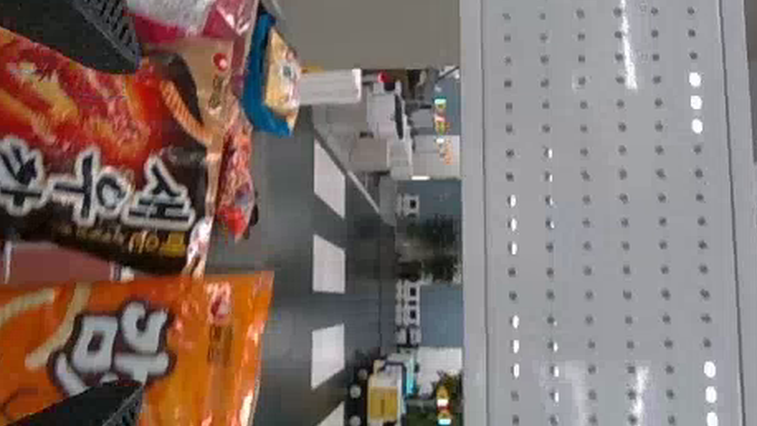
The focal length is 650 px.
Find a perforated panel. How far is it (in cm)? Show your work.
Pixel: (620, 243)
Edge pixels: (463, 230), (756, 225)
Apparent size = √((756 − 463)² + (230 − 225)²) = 293 px
Physical size ≈ 19.0 cm
Distance = focal length × physical size / apparent size = 650 × 19.0 / 293 = 42.2 cm
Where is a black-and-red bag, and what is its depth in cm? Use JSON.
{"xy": [38, 139], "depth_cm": 37.6}
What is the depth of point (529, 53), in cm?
44.2
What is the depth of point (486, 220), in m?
0.432
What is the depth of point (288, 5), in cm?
194.3
